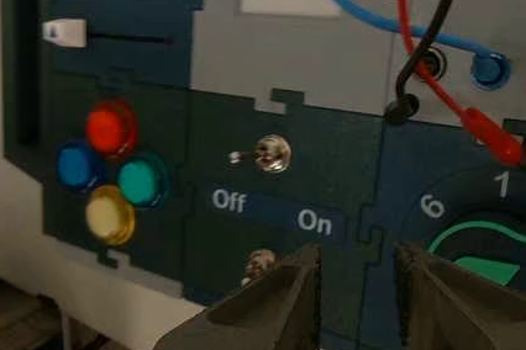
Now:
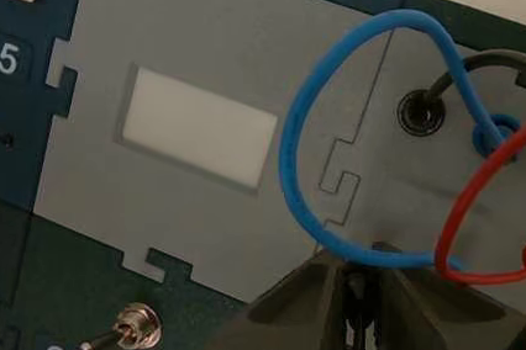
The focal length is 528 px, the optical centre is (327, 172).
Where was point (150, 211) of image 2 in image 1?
[267, 60]
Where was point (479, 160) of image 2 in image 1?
out of view
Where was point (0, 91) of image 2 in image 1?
[159, 7]
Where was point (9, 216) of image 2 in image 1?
[176, 96]
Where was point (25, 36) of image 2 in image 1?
out of view
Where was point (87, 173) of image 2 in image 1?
[221, 45]
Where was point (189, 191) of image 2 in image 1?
[292, 34]
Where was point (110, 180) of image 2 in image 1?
[237, 45]
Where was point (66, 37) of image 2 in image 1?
out of view
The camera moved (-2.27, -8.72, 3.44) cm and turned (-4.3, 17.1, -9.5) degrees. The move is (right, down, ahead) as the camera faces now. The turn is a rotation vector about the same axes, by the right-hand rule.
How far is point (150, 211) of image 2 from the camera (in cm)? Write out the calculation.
Match in image 1: (267, 60)
Lens distortion: small
Without the rotation = (267, 60) rotated by (4.3, -17.1, 9.5) degrees = (120, -16)
Parallax in y = -16 - 211 = -227 px
Pixels from centre = -16 - 172 = -188 px
Depth = (focal length × move down - pixels from centre × move ahead) / parallax = (528 × (-8.72) - (-188) × 3.44) / (-227) = (-4604.16 - (-646.72)) / (-227) = -3957.44 / (-227) = 17.4 cm
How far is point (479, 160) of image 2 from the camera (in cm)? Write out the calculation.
Match in image 1: out of view, so can't triangulate
Estimated depth ≈ 15.0 cm
